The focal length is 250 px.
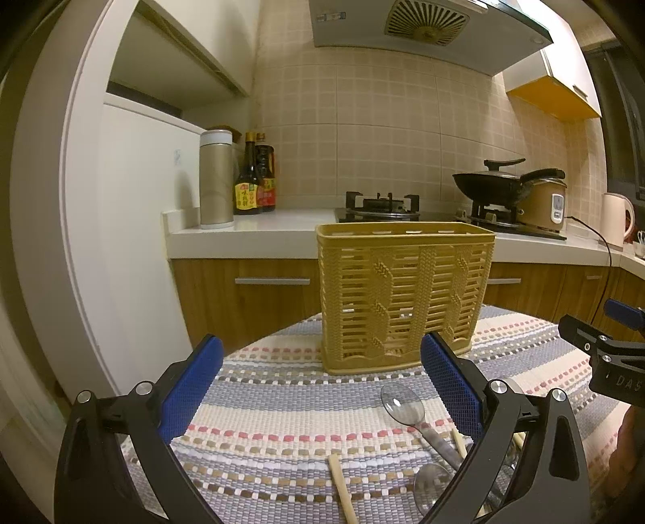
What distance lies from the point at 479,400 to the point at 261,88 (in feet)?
3.746

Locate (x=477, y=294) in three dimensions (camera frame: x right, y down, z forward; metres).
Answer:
(0.165, 0.028, 0.228)

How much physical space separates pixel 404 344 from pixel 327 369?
8.2cm

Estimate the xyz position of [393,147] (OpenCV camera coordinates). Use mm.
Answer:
(286, -483, 891)

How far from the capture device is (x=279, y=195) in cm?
96.0

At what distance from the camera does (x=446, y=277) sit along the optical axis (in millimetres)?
212

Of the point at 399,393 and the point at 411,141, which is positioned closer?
the point at 399,393

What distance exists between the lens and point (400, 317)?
22.2cm

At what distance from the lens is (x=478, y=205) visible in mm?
689

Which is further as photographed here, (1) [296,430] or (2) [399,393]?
(2) [399,393]

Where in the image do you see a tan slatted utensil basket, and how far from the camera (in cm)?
(403, 298), 21.5 cm

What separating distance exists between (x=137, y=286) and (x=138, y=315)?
4.9cm

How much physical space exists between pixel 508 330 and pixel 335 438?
0.281 metres

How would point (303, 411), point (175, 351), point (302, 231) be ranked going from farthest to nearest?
point (175, 351) → point (302, 231) → point (303, 411)

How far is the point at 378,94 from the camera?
82.3 cm

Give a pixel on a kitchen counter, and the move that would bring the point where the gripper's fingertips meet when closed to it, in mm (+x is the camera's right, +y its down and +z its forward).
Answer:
(250, 238), offset (-125, -85, 286)

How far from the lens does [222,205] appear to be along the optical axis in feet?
1.478

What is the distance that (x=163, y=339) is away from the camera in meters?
0.406

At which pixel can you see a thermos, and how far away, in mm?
(216, 177), 429 mm

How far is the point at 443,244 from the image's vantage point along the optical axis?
20.0 centimetres
